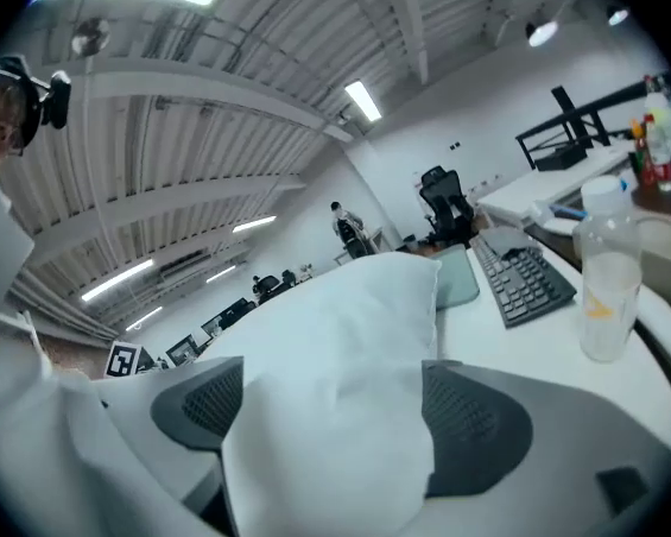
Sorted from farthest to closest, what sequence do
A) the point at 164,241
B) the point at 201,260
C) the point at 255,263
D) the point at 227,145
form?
the point at 255,263
the point at 201,260
the point at 164,241
the point at 227,145

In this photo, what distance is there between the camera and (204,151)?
1.801 m

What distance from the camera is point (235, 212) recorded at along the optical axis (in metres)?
3.967

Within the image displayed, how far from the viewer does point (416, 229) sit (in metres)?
3.767

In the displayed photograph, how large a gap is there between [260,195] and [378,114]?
10.296 feet

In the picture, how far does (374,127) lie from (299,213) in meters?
2.821

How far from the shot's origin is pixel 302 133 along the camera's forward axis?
9.284 feet

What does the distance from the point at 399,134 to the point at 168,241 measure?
205.90 inches

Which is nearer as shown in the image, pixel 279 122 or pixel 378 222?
pixel 279 122

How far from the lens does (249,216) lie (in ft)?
15.605

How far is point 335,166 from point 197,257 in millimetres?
4236

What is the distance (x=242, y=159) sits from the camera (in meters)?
2.504

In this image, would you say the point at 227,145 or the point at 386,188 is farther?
the point at 386,188

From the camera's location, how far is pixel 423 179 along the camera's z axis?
6.660ft

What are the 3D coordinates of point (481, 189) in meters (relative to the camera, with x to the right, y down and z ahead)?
(2.984, -1.614, 2.936)

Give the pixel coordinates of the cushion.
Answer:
(339,365)

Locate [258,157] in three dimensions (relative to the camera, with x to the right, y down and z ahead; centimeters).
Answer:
(-134.1, -197.4, 271.6)

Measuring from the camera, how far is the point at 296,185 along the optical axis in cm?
409.5
